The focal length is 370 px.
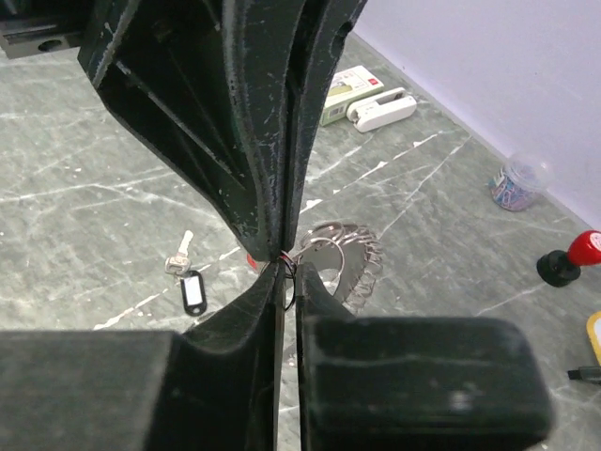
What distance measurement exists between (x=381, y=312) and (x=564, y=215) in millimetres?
310

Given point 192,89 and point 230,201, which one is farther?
point 230,201

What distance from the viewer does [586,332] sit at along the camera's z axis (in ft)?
1.340

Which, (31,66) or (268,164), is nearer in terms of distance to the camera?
(268,164)

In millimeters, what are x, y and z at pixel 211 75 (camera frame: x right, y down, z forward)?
(-26, -40, 101)

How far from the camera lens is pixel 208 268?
39.0 centimetres

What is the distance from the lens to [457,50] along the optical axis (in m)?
0.544

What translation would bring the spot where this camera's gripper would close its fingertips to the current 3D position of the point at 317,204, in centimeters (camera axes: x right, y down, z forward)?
(1.6, -3.9, 30.2)

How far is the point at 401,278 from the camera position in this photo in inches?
16.27

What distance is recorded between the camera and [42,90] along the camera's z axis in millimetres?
491

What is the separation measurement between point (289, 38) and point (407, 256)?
37.7 centimetres

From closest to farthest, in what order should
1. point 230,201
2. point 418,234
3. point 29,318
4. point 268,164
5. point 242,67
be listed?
point 242,67, point 268,164, point 230,201, point 29,318, point 418,234

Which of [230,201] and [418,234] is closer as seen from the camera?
[230,201]

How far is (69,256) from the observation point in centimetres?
37.6

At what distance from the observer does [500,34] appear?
48.7 cm

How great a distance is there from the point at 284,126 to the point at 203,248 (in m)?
0.321

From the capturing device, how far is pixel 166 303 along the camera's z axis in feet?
1.193

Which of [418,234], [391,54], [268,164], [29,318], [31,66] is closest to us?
[268,164]

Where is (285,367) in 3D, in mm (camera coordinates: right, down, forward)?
(-3, 18, 45)

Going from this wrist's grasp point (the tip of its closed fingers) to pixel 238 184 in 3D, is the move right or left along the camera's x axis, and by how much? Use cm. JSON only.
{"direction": "left", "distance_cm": 1.9}

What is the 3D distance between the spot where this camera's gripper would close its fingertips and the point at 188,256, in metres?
0.275

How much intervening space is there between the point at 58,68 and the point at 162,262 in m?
0.354

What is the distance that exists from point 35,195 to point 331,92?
0.382 m

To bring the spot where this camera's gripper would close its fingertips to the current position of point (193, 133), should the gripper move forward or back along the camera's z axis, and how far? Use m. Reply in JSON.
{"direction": "back", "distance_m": 0.041}

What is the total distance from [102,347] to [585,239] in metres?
0.473

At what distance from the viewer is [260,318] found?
86 millimetres

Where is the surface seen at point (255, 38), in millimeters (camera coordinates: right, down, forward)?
(-10, -37, 74)
